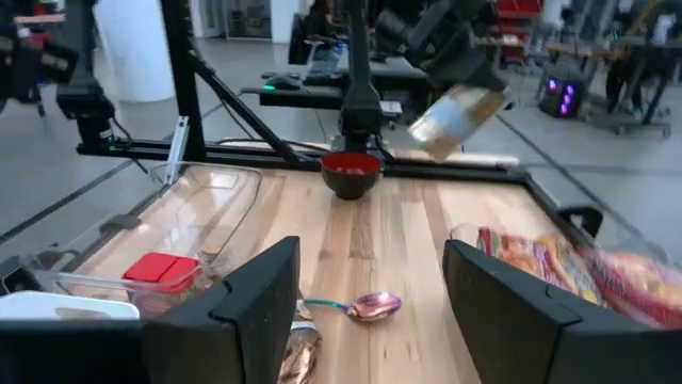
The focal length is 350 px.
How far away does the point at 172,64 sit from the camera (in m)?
0.684

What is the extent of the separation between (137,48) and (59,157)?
148.8 centimetres

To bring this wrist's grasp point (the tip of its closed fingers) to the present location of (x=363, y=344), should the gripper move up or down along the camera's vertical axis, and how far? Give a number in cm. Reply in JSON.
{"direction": "down", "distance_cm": 14.6}

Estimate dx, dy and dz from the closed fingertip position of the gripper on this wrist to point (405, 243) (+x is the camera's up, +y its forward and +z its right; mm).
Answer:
(-59, 439, 91)

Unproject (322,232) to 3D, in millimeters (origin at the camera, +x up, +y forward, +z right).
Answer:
(-62, 568, -31)

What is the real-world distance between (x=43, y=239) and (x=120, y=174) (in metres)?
0.855

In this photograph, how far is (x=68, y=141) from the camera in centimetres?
313.0

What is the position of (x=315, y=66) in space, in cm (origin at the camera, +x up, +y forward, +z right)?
(53.4, 145.7, -10.6)

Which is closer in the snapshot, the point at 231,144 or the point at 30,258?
the point at 30,258

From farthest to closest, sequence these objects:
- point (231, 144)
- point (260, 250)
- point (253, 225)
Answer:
point (231, 144) > point (253, 225) > point (260, 250)

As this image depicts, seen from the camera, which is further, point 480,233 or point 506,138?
point 506,138

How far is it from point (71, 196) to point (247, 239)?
2393mm

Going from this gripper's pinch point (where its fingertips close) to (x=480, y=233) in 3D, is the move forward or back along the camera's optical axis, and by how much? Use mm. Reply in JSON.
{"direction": "forward", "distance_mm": 259}

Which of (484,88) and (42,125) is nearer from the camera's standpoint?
(484,88)

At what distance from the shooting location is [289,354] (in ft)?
1.109

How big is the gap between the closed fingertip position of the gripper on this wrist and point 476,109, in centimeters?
32.6

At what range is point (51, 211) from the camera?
2113mm

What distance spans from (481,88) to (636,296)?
24.2 cm

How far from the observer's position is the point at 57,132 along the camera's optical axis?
10.787 feet

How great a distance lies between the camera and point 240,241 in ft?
1.755

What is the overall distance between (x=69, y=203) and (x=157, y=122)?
1.402 m

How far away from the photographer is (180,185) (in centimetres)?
68.6

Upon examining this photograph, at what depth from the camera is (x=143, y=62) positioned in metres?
3.718

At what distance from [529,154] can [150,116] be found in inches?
148.03

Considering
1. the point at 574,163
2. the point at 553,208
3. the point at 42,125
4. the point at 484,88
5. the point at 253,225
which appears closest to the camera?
the point at 484,88

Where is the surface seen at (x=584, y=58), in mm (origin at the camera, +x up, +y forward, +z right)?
(1718, 4355, 3077)

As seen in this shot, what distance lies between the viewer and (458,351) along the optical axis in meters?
0.377
